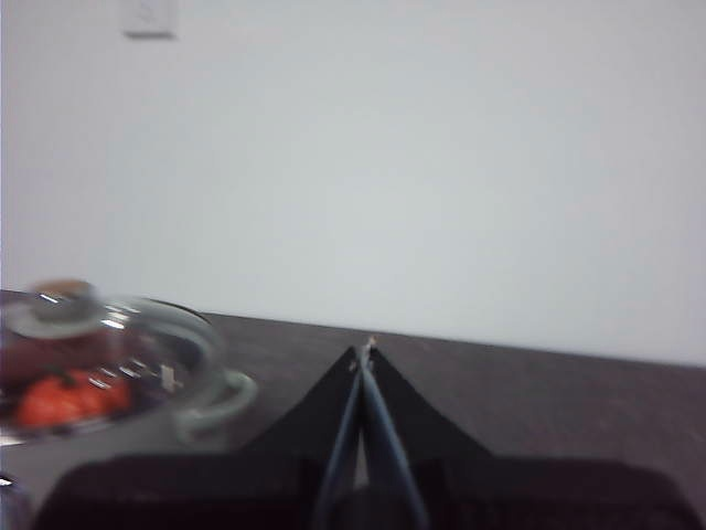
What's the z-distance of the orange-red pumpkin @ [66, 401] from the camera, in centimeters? Roughly 40.8 centimeters from the viewpoint.
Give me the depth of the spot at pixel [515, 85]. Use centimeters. Approximately 69.4 centimeters.
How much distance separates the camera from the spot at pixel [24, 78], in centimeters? About 81.7 centimeters.
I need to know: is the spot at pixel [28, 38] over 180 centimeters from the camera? no
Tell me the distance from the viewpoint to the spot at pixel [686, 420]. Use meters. Roughly 0.598 meters from the viewpoint.
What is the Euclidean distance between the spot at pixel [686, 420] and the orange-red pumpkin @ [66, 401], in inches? Roughly 26.1 inches in a straight line.
